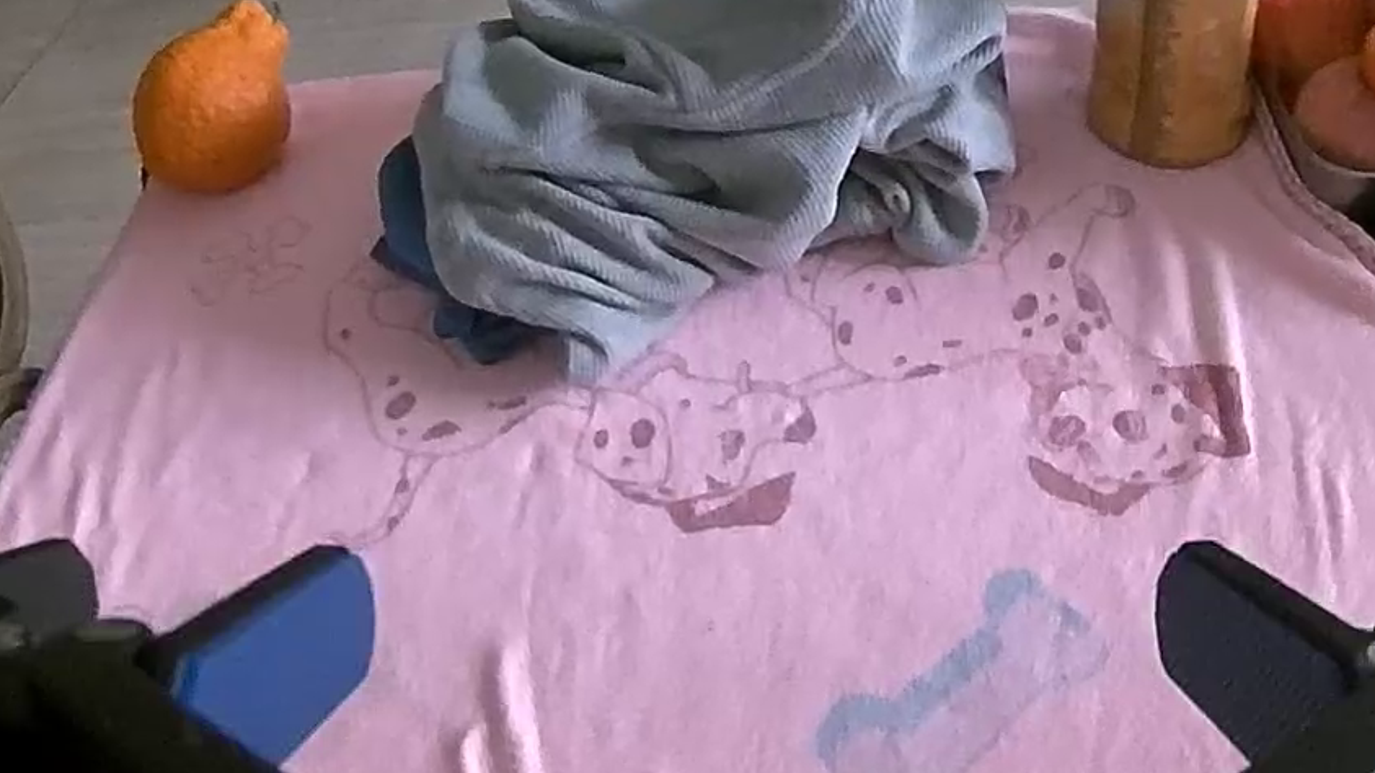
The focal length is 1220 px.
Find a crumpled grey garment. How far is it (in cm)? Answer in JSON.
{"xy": [715, 116], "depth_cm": 50.6}
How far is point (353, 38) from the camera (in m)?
1.571
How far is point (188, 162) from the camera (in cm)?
62.7
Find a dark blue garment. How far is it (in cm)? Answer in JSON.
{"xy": [411, 225], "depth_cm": 55.6}
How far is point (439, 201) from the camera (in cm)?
53.8
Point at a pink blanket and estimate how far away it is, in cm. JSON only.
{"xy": [832, 444], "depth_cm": 49.1}
